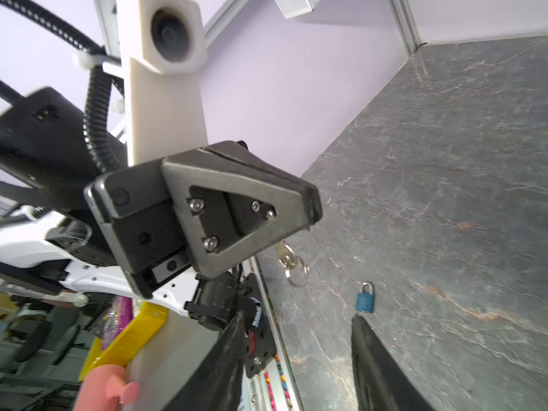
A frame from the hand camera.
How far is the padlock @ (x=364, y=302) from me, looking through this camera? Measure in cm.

~34.4 cm

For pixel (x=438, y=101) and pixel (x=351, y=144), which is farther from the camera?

pixel (x=351, y=144)

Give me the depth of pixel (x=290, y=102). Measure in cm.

~64.1 cm

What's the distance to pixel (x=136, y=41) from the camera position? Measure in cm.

~11.1 cm

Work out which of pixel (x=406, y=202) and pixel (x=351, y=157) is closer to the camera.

pixel (x=406, y=202)

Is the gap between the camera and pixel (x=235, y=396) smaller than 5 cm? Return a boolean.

false

